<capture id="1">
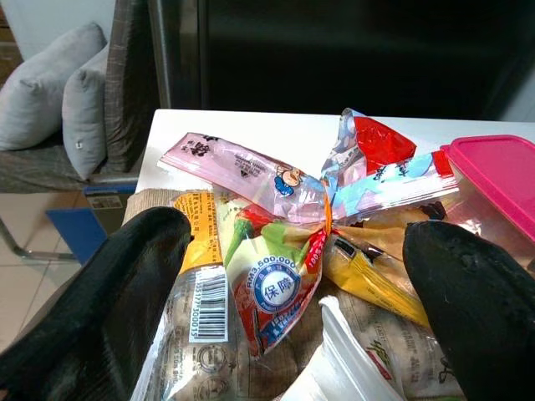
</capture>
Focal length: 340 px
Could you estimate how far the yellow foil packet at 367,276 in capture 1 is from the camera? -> 0.138m
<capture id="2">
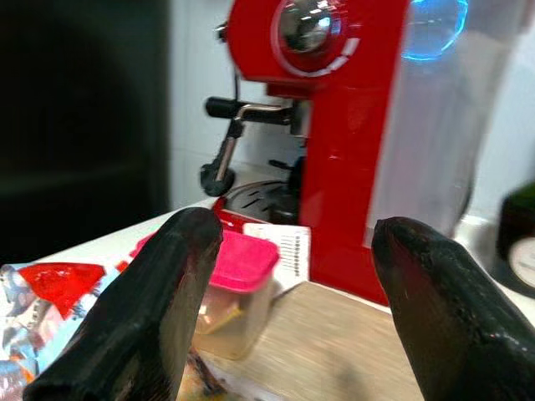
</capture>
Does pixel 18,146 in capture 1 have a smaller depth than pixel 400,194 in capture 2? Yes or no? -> No
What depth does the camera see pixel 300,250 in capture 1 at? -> 0.135m
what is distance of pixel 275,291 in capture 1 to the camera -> 0.126m
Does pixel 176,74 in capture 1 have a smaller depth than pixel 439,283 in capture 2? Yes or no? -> No
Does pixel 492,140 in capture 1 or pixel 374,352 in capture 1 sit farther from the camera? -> Pixel 492,140 in capture 1
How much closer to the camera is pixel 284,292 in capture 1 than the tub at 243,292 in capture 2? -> 0.073m
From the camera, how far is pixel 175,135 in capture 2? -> 0.661m
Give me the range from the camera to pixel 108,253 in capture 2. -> 0.343m
